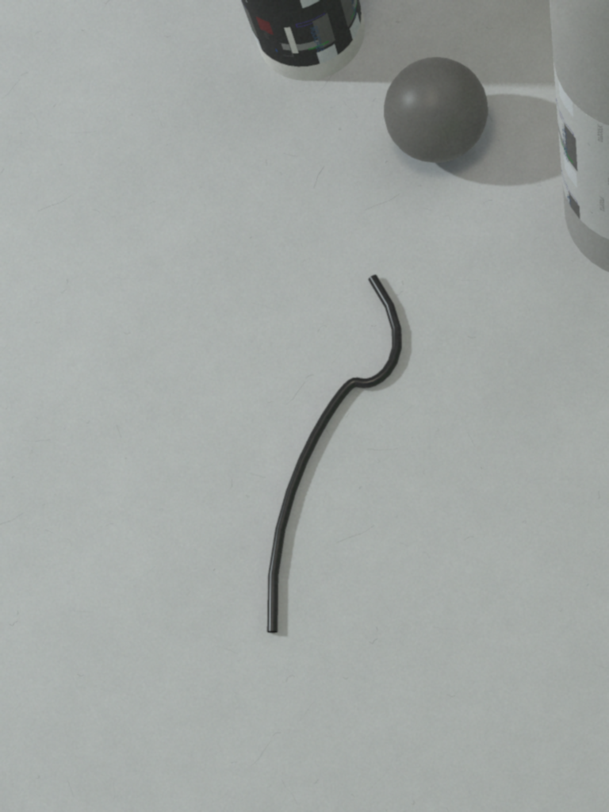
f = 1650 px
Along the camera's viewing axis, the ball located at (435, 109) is 34.3 inches out.
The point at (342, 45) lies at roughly 36.7 inches from the camera.
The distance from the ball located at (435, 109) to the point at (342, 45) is 3.6 inches.
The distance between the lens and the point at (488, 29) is 37.1 inches.
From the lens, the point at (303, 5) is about 34.8 inches away.
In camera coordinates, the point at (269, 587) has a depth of 33.2 inches.
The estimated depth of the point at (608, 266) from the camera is 34.3 inches.
